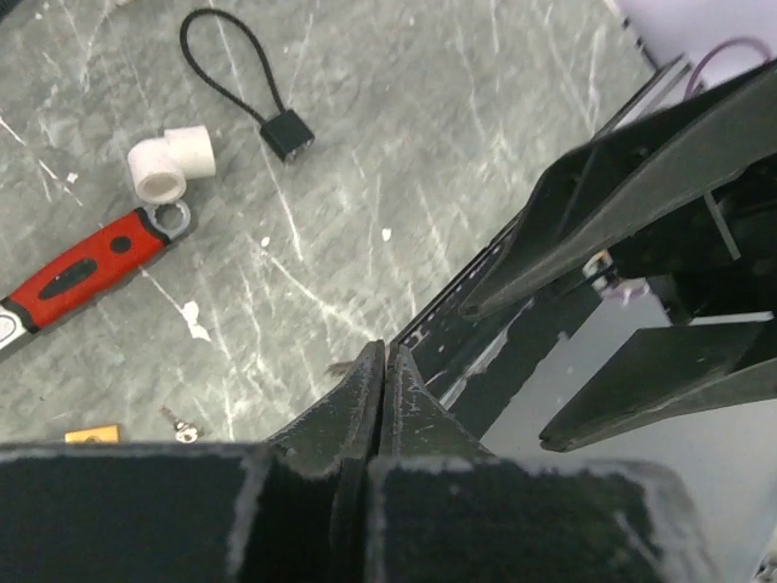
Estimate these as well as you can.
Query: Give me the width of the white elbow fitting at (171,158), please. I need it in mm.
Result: 57 millimetres
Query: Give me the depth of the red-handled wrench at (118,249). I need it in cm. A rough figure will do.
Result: 37 centimetres
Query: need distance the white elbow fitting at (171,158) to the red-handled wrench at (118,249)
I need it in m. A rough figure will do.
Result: 0.07 metres
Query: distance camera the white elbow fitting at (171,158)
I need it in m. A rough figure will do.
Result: 0.37 metres
